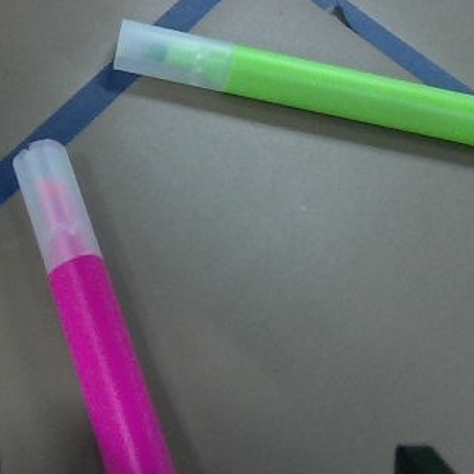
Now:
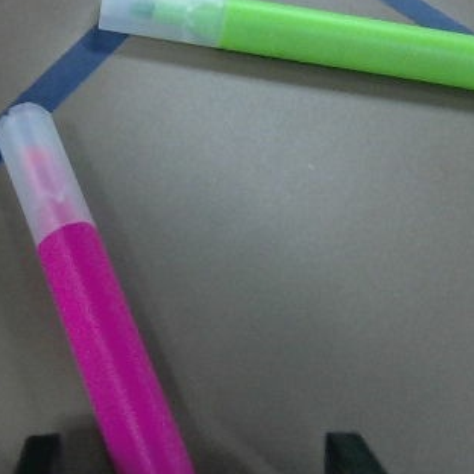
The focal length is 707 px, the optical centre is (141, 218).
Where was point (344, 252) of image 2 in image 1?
[330, 291]
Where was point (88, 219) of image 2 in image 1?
[97, 251]
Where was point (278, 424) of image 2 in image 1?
[260, 449]
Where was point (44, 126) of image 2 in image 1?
[60, 162]
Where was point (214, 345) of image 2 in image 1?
[206, 373]
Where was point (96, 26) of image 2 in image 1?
[111, 66]
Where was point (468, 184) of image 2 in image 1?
[449, 232]
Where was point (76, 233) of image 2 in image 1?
[86, 264]
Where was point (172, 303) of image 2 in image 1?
[169, 331]
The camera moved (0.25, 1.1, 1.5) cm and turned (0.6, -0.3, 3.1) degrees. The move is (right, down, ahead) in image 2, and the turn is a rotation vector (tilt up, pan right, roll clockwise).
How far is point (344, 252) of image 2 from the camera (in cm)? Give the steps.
Same point in image 1: (330, 291)
Lens distortion: small
With the camera's turn undone = (330, 291) rotated by (-0.6, 0.3, -3.1) degrees = (338, 288)
Disparity in y = 288 - 252 = 36 px
Pixels from centre = 288 - 218 = 70 px
Depth = (focal length · move down - pixels from centre · move ahead) / disparity = (707 · 1.1 - 70 · 1.5) / 36 = (777.7 - 105) / 36 = 672.7 / 36 = 18.7 cm
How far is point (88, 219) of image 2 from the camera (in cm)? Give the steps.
Same point in image 1: (97, 251)
Lens distortion: small
With the camera's turn undone = (97, 251) rotated by (-0.6, 0.3, -3.1) degrees = (103, 261)
Disparity in y = 261 - 219 = 42 px
Pixels from centre = 261 - 218 = 43 px
Depth = (focal length · move down - pixels from centre · move ahead) / disparity = (707 · 1.1 - 43 · 1.5) / 42 = (777.7 - 64.5) / 42 = 713.2 / 42 = 17.0 cm
